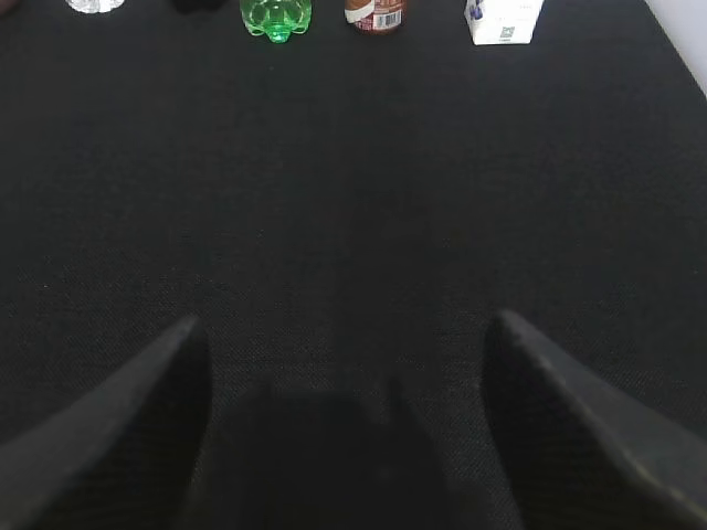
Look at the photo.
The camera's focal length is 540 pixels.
<question>How much more distant than the spot at pixel x=10, y=301 is the white carton at pixel x=505, y=20? A rough figure will do. Reply in plain English.</question>
<answer>From the camera, the white carton at pixel x=505, y=20 is more distant than the spot at pixel x=10, y=301 by 124 millimeters.</answer>
<question>What is the distance between the camera and the spot at pixel x=65, y=23? A rough figure will do. Reply in plain English.</question>
<answer>Seen from the camera, the spot at pixel x=65, y=23 lies at a depth of 452 millimeters.</answer>
<question>what is distance between the spot at pixel x=229, y=260 and the white carton at pixel x=505, y=20
A rough figure will do. Reply in plain English.</question>
<answer>As the crow flies, the spot at pixel x=229, y=260 to the white carton at pixel x=505, y=20 is 274 millimeters.</answer>
<question>What distance separates the spot at pixel x=229, y=491 from the camera? A rough figure will do. Reply in plain English.</question>
<answer>From the viewpoint of this photo, the spot at pixel x=229, y=491 is 224 millimeters away.</answer>
<question>Can you estimate how far the spot at pixel x=65, y=23 is from the spot at pixel x=655, y=260? A rough figure will do. Reply in plain English.</question>
<answer>The spot at pixel x=655, y=260 and the spot at pixel x=65, y=23 are 471 millimeters apart.</answer>
<question>In this picture, how far from the camera is the spot at pixel x=229, y=260? A rough figure will do. Reply in plain English.</question>
<answer>Looking through the camera, the spot at pixel x=229, y=260 is about 297 millimeters away.</answer>
<question>If I'm looking through this camera, how far away is the spot at pixel x=655, y=260? A rough figure will do. Reply in plain English.</question>
<answer>The picture puts the spot at pixel x=655, y=260 at a depth of 292 millimeters.</answer>
<question>I want to know how far the spot at pixel x=229, y=491 is from the spot at pixel x=282, y=212. A rough figure will do. Reply in plain English.</question>
<answer>distance from the spot at pixel x=229, y=491 to the spot at pixel x=282, y=212 is roughly 153 millimeters</answer>
